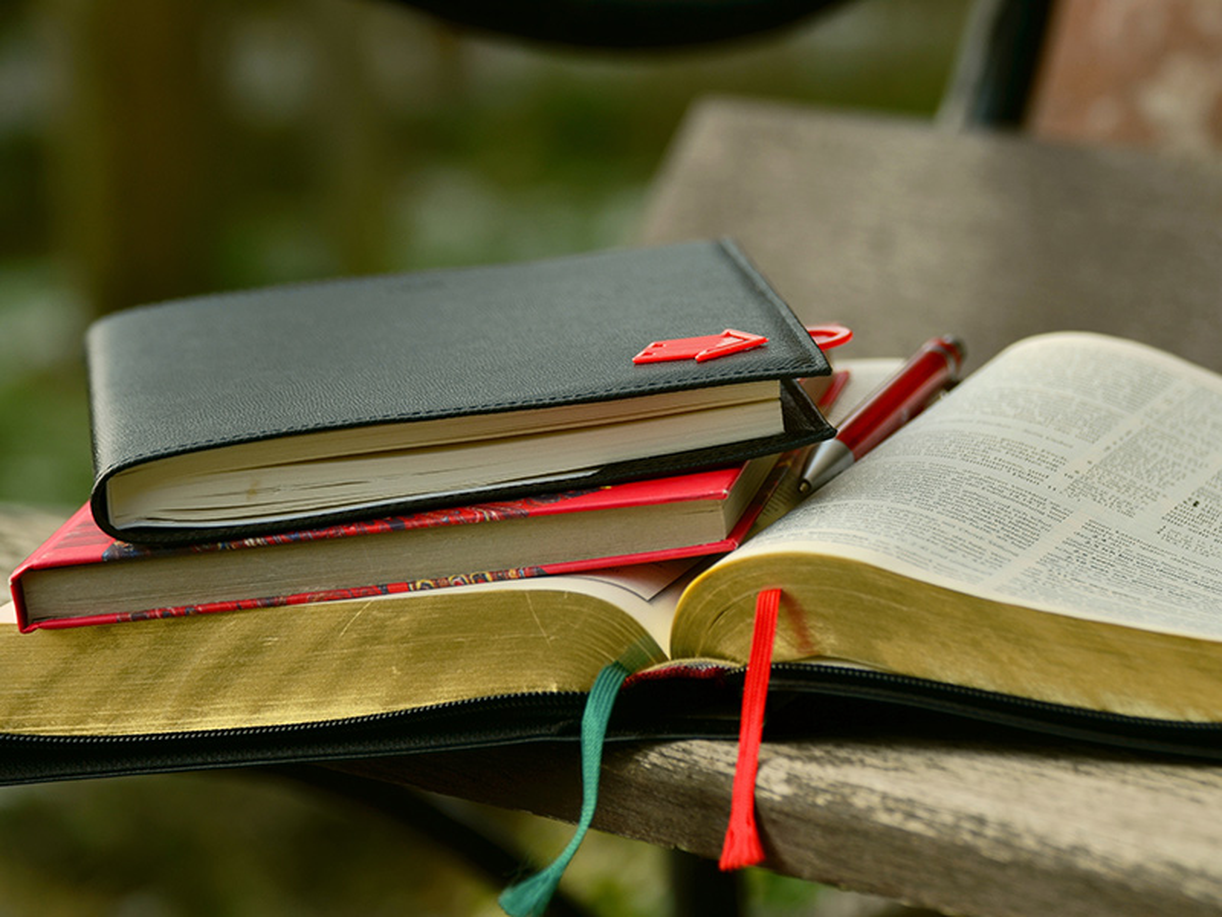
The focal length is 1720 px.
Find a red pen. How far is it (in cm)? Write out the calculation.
Pixel: (886, 410)
Edge pixels: (798, 488), (961, 343)
Apparent size = sqrt((961 - 798)**2 + (488 - 343)**2) = 218 px
Real size ~ 4.4 cm
Depth = focal length * real size / apparent size = 1720 * 4.4 / 218 = 34.7 cm
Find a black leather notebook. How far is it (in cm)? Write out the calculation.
Pixel: (436, 388)
Edge pixels: (93, 431), (814, 346)
Apparent size = sqrt((814 - 93)**2 + (431 - 346)**2) = 726 px
Real size ~ 12.3 cm
Depth = focal length * real size / apparent size = 1720 * 12.3 / 726 = 29.1 cm
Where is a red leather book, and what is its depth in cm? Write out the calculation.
Pixel: (388, 549)
Edge pixels: (16, 592), (761, 506)
Apparent size = sqrt((761 - 16)**2 + (592 - 506)**2) = 750 px
Real size ~ 12.5 cm
Depth = focal length * real size / apparent size = 1720 * 12.5 / 750 = 28.7 cm
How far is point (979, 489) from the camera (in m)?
0.290
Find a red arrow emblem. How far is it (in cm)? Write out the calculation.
Pixel: (700, 347)
Edge pixels: (633, 358), (766, 338)
Apparent size = sqrt((766 - 633)**2 + (358 - 338)**2) = 134 px
Real size ~ 2.3 cm
Depth = focal length * real size / apparent size = 1720 * 2.3 / 134 = 29.5 cm
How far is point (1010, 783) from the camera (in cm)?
25.7
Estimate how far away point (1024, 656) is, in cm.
26.4
